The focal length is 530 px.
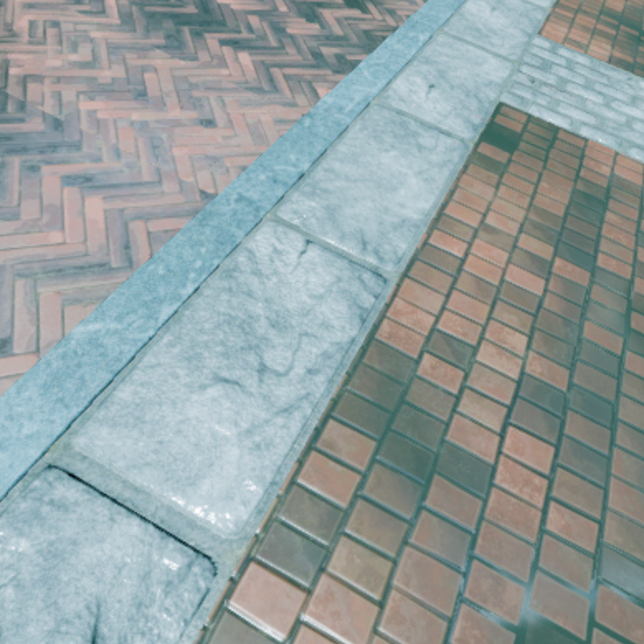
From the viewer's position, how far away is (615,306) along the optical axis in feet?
7.97

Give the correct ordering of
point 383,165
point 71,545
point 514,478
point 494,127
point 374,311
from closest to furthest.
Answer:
point 71,545
point 514,478
point 374,311
point 383,165
point 494,127

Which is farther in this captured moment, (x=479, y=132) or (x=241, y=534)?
(x=479, y=132)

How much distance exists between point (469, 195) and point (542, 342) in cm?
92

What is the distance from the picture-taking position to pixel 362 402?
1.92m

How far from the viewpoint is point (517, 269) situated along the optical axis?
245 centimetres

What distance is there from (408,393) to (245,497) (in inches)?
27.4

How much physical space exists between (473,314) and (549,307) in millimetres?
392

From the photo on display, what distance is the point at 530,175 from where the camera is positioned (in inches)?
115

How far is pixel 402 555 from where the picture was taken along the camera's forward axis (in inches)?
64.8

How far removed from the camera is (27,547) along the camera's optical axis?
58.3 inches

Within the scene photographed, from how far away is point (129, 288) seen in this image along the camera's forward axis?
2.00m

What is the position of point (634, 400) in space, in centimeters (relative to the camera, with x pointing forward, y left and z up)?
(214, -128, -32)

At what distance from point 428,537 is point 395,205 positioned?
1513mm

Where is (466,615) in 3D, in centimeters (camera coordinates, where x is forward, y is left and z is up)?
(158, -42, -85)

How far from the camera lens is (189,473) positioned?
166cm

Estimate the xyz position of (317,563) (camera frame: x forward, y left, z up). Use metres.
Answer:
(1.60, 0.01, -0.70)

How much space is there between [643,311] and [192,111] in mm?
2566

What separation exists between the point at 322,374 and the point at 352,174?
1.18m

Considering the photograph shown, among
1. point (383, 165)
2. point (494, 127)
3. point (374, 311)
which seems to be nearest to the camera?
point (374, 311)

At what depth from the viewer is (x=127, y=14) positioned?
3431 millimetres

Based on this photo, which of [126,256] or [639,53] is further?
[639,53]
